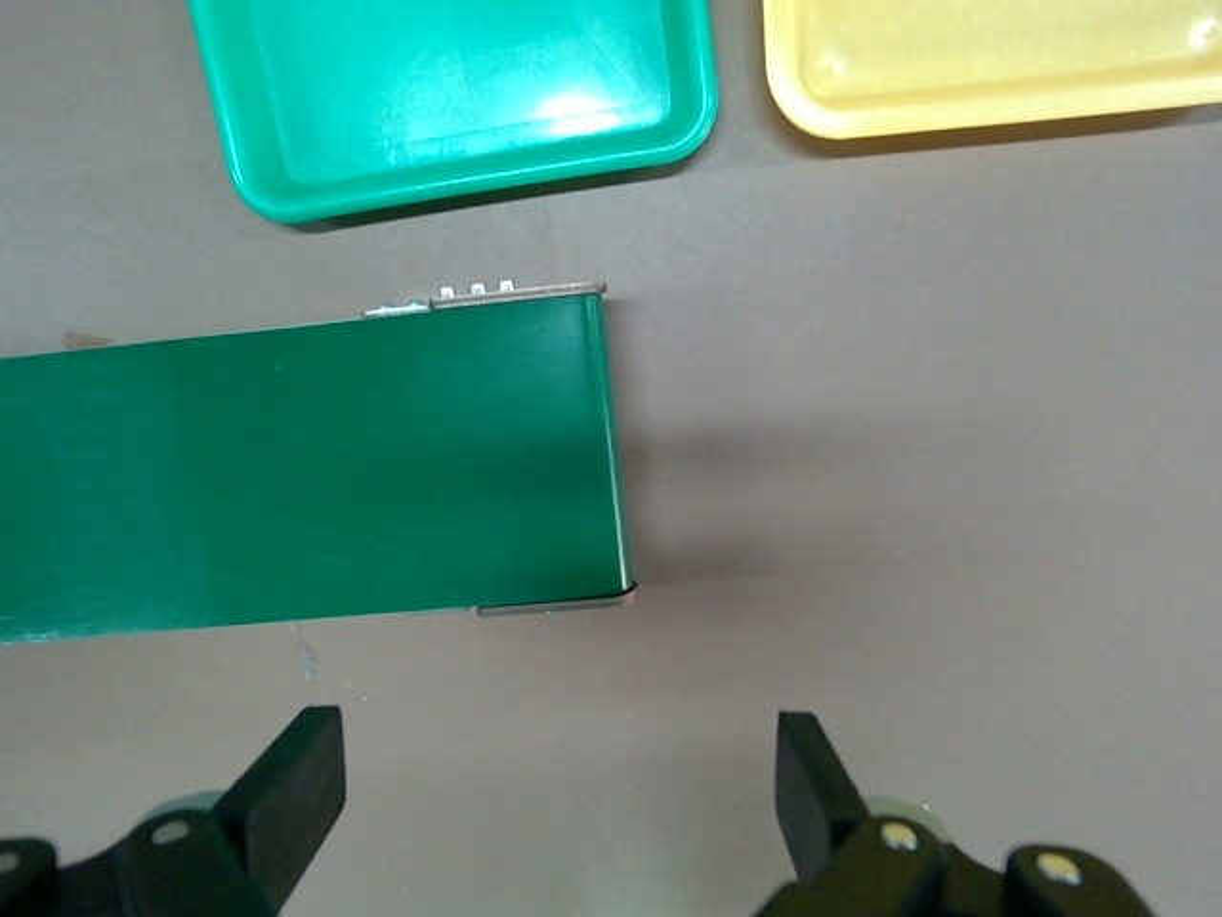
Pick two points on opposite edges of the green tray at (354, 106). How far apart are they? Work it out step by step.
Real size ≈ 25.2 cm
Edge pixels: (216, 110), (715, 110)
Size in the image = 715 − 216 = 499 px
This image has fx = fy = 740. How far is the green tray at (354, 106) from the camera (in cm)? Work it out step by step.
Depth = focal length × real size / size in the image = 740 × 25.2 / 499 = 37.4 cm
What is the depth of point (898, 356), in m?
0.410
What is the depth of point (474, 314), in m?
0.346
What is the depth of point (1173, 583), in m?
0.434
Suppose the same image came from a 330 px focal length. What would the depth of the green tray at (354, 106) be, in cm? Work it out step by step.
Depth = focal length × real size / size in the image = 330 × 25.2 / 499 = 16.7 cm
